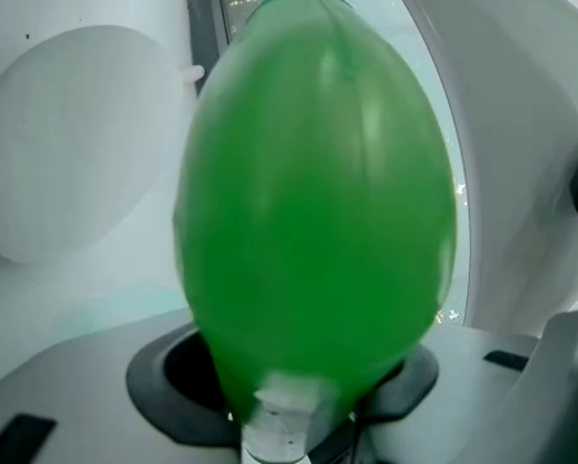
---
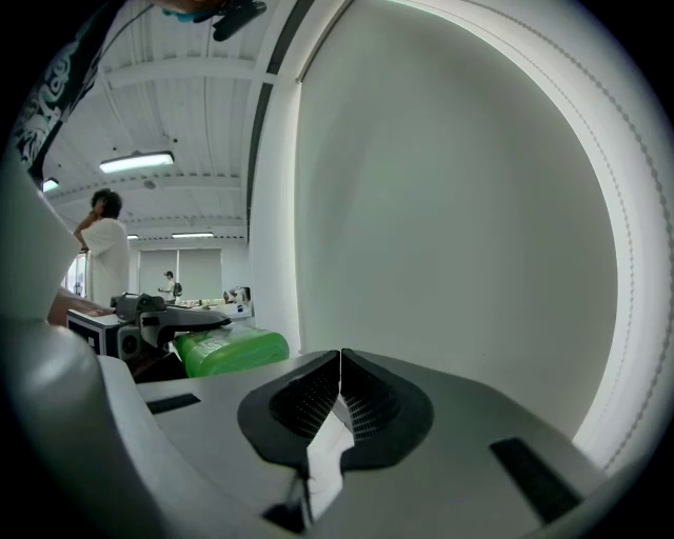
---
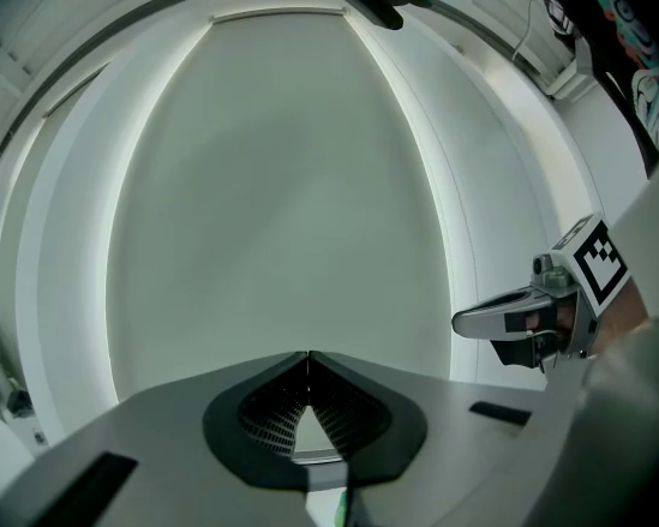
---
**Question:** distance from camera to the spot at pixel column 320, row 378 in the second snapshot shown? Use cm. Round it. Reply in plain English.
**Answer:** It's about 8 centimeters away.

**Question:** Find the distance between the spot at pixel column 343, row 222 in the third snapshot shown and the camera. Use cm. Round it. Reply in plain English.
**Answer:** Close to 36 centimeters.

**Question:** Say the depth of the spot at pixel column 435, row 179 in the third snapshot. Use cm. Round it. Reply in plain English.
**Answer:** The spot at pixel column 435, row 179 in the third snapshot sits about 40 centimeters away.

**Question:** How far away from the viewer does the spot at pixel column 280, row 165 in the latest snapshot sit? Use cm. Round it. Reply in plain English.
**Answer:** 36 centimeters or so.

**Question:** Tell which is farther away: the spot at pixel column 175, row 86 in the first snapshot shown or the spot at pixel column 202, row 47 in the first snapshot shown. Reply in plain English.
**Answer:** The spot at pixel column 202, row 47 in the first snapshot shown, I'd say.

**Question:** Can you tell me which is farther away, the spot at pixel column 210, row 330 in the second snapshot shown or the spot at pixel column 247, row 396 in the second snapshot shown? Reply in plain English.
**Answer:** The spot at pixel column 210, row 330 in the second snapshot shown.

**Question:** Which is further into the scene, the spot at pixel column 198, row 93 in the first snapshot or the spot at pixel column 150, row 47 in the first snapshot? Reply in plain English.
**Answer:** The spot at pixel column 198, row 93 in the first snapshot is further.

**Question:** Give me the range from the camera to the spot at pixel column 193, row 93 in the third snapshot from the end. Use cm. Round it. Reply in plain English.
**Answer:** Around 23 centimeters.

